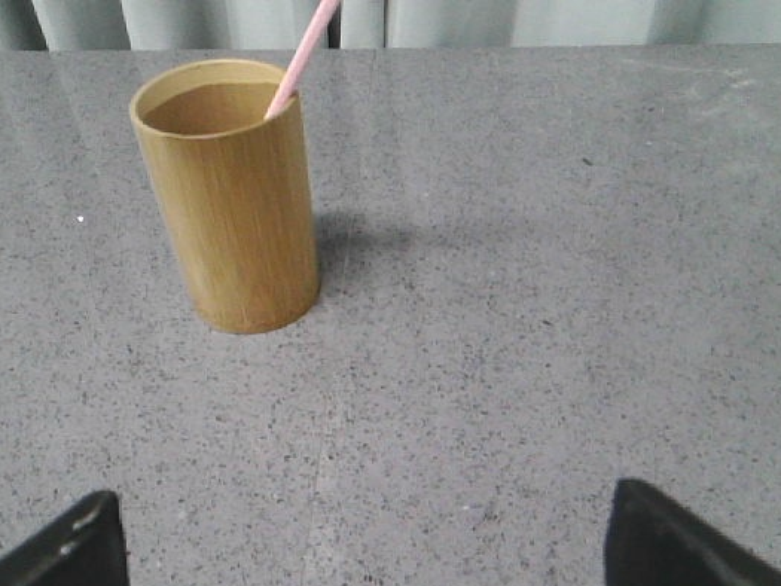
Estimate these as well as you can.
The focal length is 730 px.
In reality, the bamboo holder located at (228, 171) is 3.0 inches wide.
Physically, the bamboo holder located at (228, 171) is about 5.8 inches in length.
